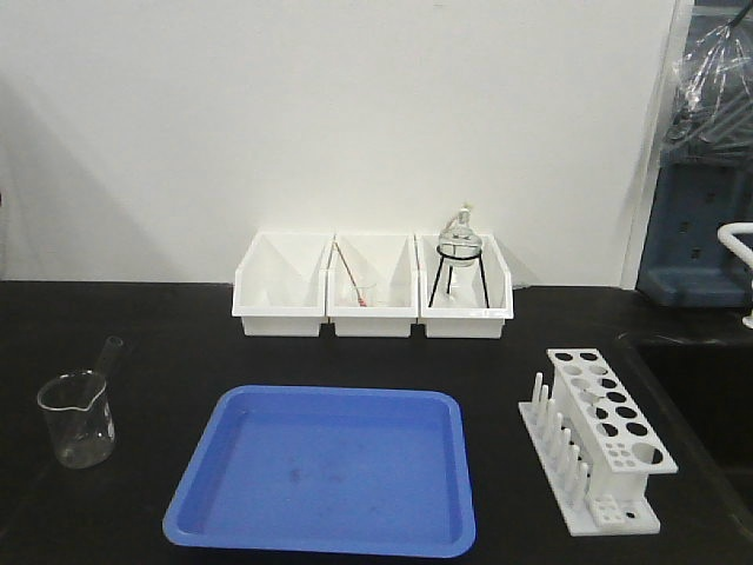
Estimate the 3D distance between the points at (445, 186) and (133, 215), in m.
0.625
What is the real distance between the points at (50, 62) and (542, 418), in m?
1.026
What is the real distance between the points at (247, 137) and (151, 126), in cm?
18.5
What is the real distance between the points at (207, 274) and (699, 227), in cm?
97.7
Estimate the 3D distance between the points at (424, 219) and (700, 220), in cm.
52.4
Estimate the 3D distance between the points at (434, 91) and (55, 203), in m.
0.770
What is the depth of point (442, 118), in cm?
106.5
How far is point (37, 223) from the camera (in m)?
1.161
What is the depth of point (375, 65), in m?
1.026
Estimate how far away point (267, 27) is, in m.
1.011
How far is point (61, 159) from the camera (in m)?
1.108
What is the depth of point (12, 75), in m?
1.034
